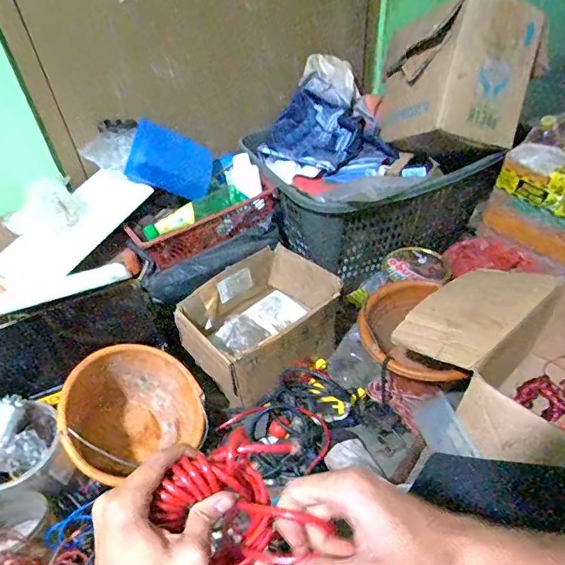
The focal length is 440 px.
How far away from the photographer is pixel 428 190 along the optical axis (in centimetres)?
103.1

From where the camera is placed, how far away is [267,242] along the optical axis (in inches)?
40.43

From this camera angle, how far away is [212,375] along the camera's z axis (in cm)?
90.4

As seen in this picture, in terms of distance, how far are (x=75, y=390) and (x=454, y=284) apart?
2.417ft

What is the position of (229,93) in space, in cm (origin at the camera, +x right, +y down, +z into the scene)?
(-13.2, -45.5, 111.4)

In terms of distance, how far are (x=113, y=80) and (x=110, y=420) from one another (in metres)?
0.70

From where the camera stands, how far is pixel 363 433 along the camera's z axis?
85.8 centimetres

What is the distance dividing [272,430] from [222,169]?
628 mm

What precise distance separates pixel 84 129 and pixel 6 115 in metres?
0.15

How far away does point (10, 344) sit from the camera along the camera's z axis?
2.543 feet

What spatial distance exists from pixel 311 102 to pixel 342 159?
0.657ft

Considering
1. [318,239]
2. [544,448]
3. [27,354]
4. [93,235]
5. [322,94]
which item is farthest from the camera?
[322,94]

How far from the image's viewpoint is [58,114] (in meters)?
0.93

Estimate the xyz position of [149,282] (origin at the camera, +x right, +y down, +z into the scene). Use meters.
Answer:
(-0.287, 0.003, 0.930)

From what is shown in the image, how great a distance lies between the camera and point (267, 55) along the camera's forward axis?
1.11 metres

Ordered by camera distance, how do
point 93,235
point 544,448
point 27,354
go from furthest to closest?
1. point 93,235
2. point 27,354
3. point 544,448

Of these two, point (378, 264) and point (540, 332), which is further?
point (378, 264)

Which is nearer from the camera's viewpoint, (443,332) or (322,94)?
(443,332)

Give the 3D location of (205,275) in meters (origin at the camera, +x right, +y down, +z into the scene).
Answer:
(-0.173, -0.011, 0.965)

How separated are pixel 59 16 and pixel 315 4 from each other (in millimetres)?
578

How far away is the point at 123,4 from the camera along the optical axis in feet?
2.97

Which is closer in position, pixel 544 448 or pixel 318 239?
pixel 544 448

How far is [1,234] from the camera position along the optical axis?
930 mm
